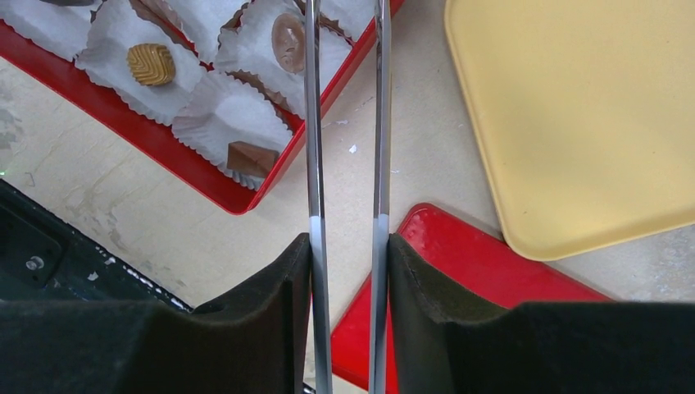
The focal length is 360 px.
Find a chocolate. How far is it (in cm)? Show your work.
Position in the image: (252, 159)
Edge pixels: (246, 174), (255, 145)
Size in the image = √((255 - 246)² + (174 - 145)²) = 30 px
Real size ≈ 2.3 cm
Distance from the camera = focal length · real size / size in the image = 360 · 2.3 / 30 = 27.6 cm
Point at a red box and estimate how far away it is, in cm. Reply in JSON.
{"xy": [151, 135], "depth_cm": 24.5}
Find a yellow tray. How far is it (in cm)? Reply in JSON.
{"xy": [575, 67], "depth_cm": 23.5}
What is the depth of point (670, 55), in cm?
22.7
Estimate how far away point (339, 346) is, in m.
0.346
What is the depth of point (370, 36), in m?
0.202
